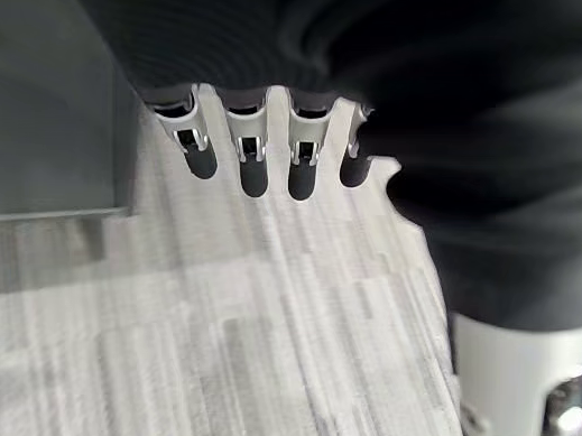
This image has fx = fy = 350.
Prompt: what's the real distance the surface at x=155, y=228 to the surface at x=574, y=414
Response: Approx. 66.1 centimeters.

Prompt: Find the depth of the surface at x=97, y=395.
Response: Approx. 49.3 centimeters.

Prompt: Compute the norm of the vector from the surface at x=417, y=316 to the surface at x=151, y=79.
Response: Approx. 87.1 centimeters.

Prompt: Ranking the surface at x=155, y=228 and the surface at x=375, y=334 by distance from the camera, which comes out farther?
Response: The surface at x=375, y=334.

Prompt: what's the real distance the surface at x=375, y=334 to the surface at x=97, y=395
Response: Approx. 54.6 centimeters.

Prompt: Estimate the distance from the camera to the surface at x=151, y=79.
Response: Approx. 8.6 centimeters.

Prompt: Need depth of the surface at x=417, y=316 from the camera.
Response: Approx. 83.7 centimeters.

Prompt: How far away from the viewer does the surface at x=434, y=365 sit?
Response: Approx. 79.1 centimeters.

